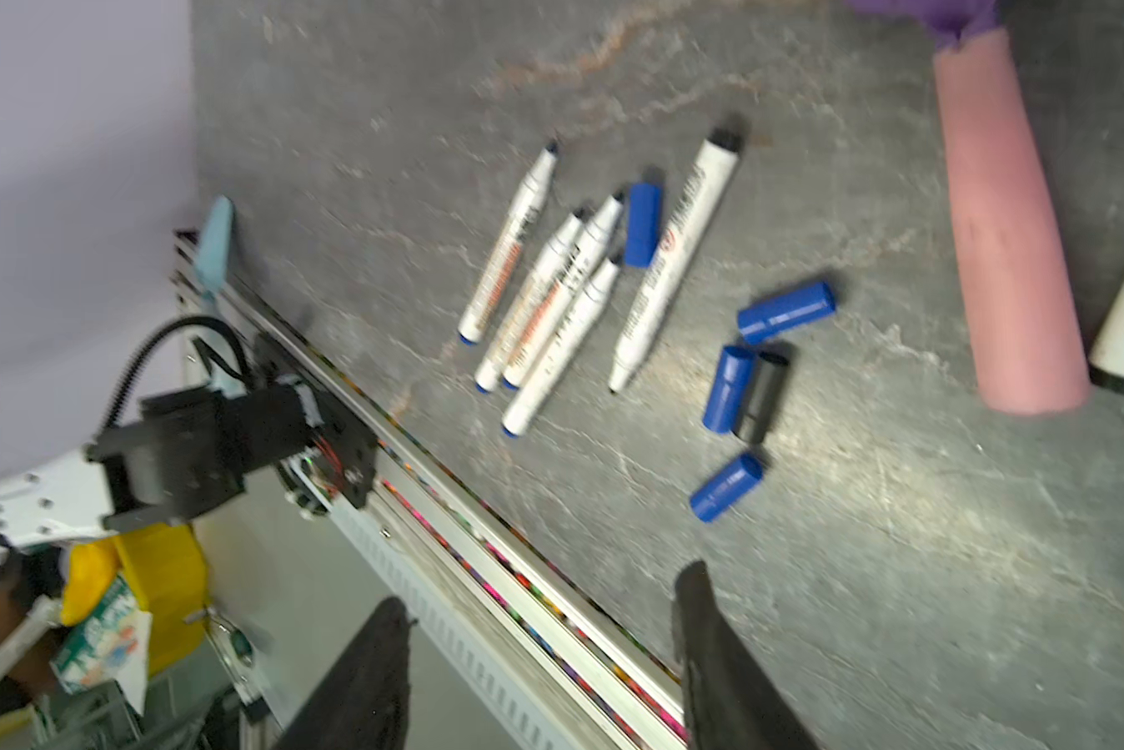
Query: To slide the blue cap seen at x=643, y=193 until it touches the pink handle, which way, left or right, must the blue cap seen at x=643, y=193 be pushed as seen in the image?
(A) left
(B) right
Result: B
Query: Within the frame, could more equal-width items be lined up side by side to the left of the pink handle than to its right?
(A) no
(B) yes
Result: B
